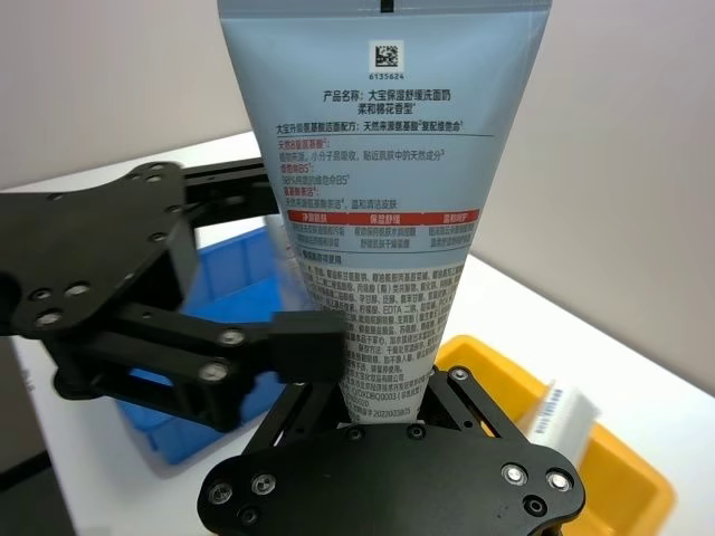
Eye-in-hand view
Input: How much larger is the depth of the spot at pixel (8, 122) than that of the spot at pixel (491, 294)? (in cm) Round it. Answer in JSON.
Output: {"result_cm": 11}
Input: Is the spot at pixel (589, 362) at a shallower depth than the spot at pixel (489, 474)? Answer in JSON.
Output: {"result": false}
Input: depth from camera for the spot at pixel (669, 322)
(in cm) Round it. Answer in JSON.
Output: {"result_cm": 43}
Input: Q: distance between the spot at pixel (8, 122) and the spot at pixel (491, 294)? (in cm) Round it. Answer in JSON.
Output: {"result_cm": 73}
